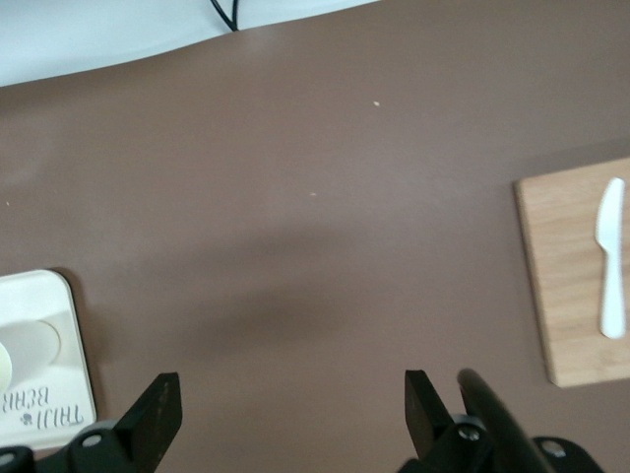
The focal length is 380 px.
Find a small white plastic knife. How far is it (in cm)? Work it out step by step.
Pixel: (610, 258)
Opposite edges: (610, 180), (611, 338)
Apparent size = √((611 − 610)² + (338 − 180)²) = 158 px
Actual size ≈ 17.3 cm
Distance = focal length × actual size / apparent size = 380 × 17.3 / 158 = 41.6 cm
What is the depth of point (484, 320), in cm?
43.9
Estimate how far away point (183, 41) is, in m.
0.449
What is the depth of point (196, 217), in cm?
45.7
